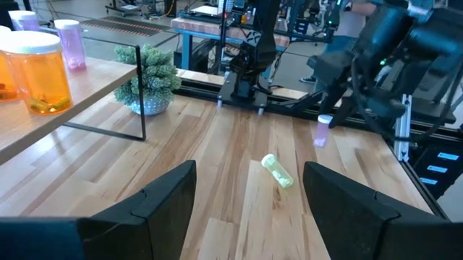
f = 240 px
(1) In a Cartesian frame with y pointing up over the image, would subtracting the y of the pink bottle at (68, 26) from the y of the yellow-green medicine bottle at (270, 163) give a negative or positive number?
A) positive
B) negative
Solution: B
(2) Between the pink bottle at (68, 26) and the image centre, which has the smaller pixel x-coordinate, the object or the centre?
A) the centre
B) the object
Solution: B
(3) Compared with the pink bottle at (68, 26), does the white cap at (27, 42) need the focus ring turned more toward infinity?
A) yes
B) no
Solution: B
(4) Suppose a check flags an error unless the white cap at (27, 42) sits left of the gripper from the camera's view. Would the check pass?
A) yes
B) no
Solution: A
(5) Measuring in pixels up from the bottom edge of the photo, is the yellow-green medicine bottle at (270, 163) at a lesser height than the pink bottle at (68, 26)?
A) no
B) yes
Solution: B
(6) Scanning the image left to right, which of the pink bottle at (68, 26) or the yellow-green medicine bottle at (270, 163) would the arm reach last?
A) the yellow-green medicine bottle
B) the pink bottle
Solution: A
